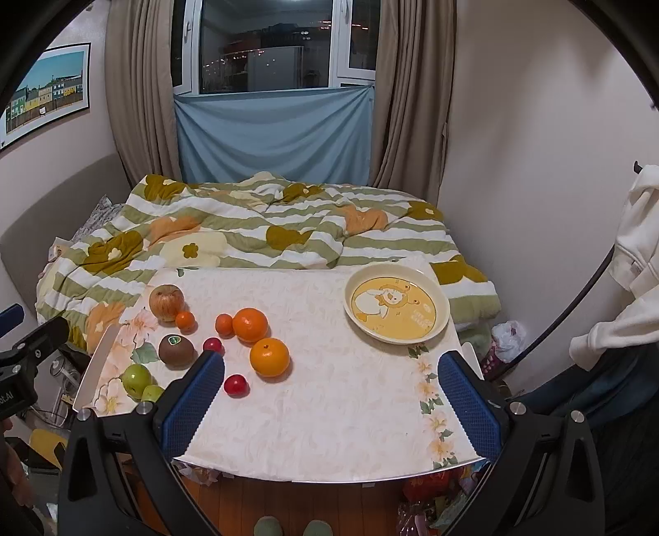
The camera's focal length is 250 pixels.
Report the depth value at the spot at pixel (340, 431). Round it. Approx. 29 cm.
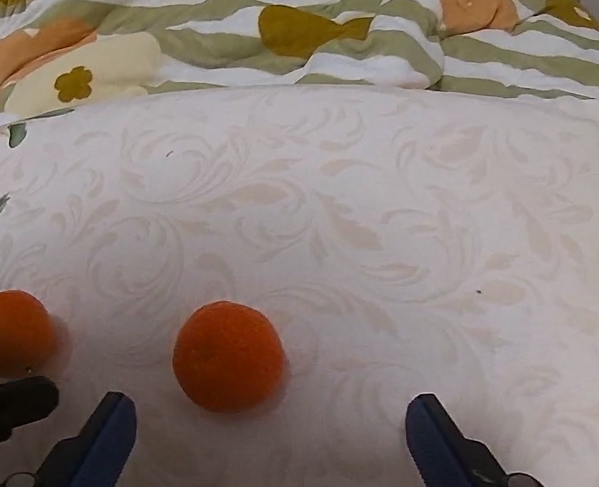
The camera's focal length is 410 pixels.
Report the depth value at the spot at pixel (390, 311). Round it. Approx. 15 cm.
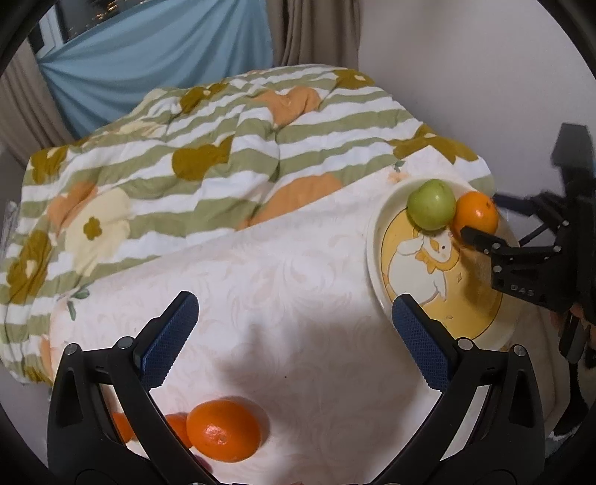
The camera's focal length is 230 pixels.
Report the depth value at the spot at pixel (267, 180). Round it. Approx. 48 cm.
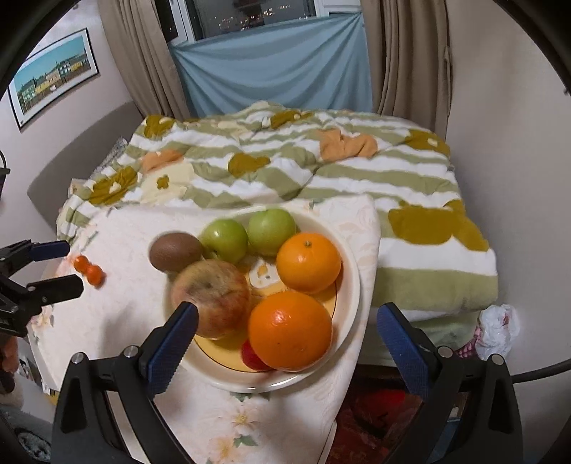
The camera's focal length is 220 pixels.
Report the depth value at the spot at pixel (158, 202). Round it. Approx. 72 cm.
